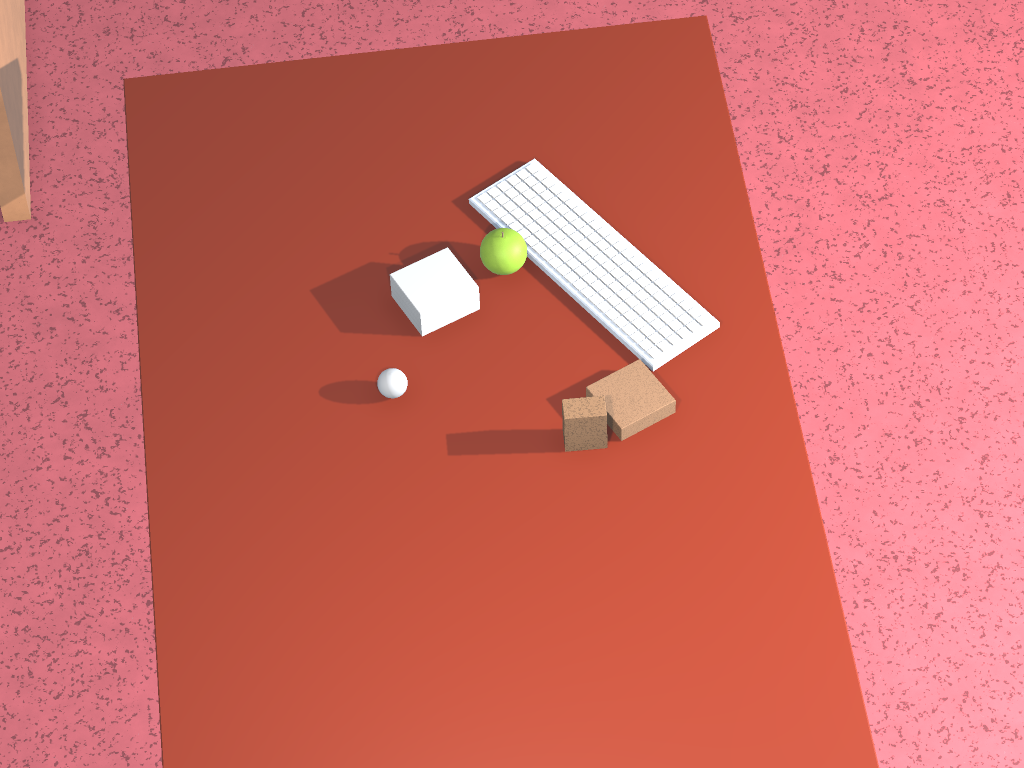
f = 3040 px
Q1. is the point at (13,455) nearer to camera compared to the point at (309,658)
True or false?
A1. false

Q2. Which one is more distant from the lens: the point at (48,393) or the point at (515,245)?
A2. point at (48,393)

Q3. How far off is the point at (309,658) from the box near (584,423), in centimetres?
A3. 52

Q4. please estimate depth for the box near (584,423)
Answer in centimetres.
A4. 431

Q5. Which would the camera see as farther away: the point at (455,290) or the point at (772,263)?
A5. point at (772,263)

